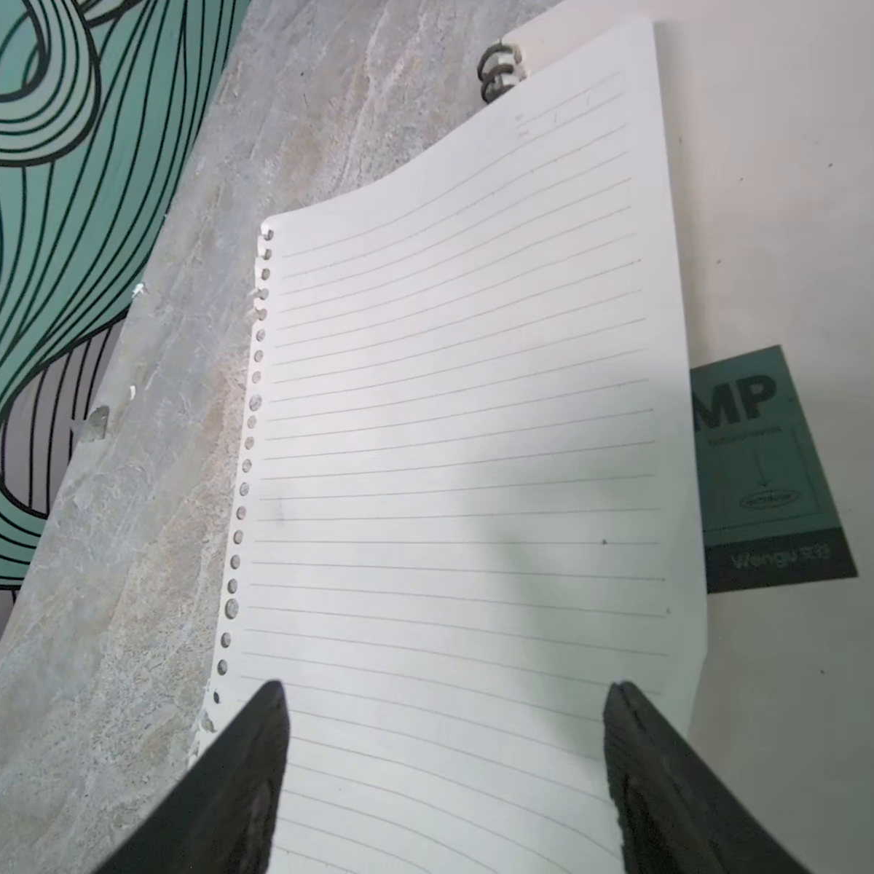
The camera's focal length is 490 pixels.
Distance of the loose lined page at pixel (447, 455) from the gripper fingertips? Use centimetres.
The loose lined page at pixel (447, 455) sits 8.8 cm from the gripper's fingertips.
